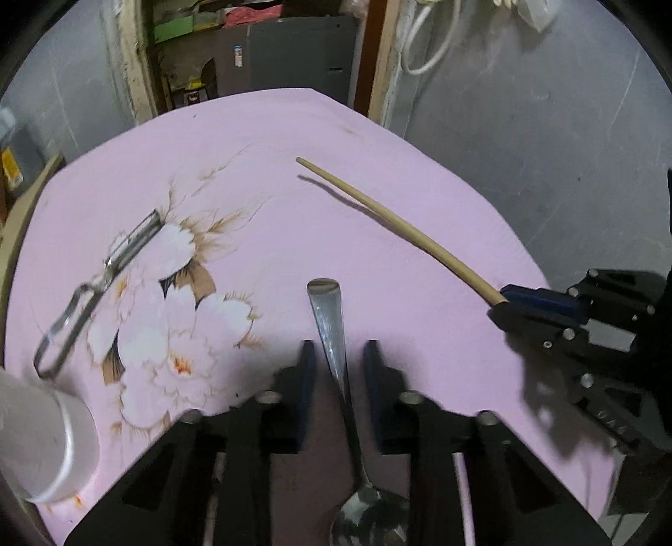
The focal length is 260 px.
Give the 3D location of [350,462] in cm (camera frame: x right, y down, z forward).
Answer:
(0.6, 8.0, 9.5)

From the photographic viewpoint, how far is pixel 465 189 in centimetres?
19.9

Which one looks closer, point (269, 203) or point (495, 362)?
point (495, 362)

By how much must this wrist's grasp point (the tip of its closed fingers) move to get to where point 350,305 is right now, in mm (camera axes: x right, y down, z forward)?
(7, -24, 4)

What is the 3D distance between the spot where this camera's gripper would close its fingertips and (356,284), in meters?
0.037

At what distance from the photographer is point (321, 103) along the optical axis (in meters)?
0.276

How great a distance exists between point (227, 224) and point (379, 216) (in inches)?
4.00

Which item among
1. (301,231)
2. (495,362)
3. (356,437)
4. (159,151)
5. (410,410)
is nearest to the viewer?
(410,410)

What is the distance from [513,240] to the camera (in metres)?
0.175

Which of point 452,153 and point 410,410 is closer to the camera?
point 410,410

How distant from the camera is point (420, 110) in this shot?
0.721 meters

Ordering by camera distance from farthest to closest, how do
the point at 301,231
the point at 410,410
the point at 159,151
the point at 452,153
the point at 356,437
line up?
the point at 452,153, the point at 159,151, the point at 301,231, the point at 356,437, the point at 410,410

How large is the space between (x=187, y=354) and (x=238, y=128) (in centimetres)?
23.1

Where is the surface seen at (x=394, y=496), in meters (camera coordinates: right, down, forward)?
(0.026, 0.096, 0.085)

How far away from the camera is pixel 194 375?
0.105m

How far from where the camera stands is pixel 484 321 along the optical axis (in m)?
0.134

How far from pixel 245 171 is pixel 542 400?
0.270 m

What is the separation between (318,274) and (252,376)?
0.065m

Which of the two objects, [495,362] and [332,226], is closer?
[495,362]

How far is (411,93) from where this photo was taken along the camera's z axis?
0.683 metres

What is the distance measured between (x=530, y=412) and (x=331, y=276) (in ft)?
0.480

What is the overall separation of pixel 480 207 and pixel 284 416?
0.209 m

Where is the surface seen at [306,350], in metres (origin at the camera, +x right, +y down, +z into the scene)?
(-0.014, 0.030, 0.112)

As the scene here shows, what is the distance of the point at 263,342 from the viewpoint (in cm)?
12.1

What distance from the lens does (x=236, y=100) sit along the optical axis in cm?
26.8

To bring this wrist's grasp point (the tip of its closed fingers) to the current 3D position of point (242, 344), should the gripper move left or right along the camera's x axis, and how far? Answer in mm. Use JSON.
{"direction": "left", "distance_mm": 47}

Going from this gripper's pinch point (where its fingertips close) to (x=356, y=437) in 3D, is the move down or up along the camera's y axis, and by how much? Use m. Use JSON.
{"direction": "down", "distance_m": 0.035}
